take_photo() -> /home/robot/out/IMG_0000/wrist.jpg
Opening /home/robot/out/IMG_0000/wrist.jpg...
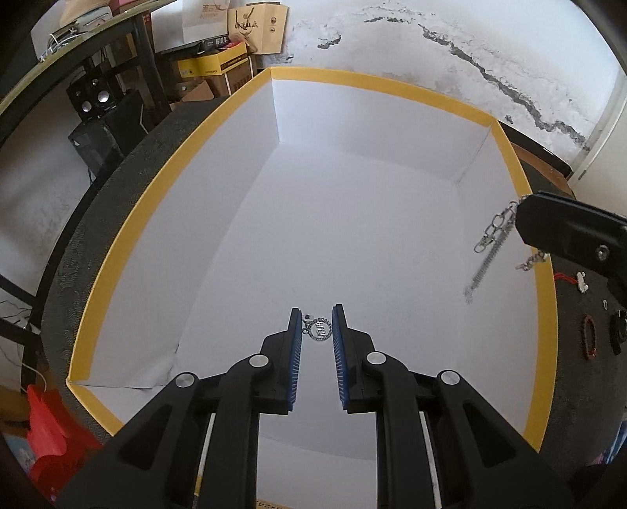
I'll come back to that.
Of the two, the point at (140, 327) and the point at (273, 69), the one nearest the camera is the point at (140, 327).
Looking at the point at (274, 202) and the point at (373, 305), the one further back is the point at (274, 202).
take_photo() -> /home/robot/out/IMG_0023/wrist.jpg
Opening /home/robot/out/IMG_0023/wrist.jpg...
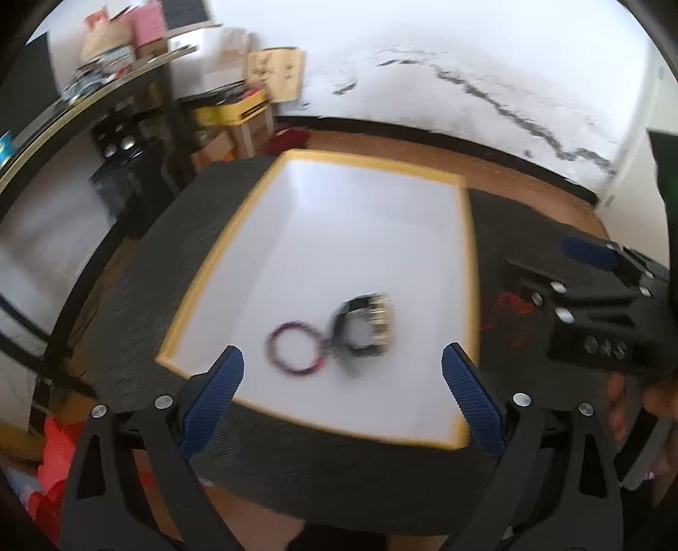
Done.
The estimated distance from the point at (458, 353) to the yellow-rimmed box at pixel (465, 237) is 0.18 m.
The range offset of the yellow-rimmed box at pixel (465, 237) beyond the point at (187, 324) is 0.04 m.
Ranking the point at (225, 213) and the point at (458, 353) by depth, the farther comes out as the point at (225, 213).
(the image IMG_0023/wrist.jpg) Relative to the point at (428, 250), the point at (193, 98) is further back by 0.45 m.
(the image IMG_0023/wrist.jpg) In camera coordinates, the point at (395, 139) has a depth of 1.44 m.
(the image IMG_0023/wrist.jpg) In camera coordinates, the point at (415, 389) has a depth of 0.25 m.
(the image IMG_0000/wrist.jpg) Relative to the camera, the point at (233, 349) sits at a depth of 0.17 m.
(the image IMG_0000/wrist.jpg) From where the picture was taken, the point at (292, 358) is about 0.08 m away.
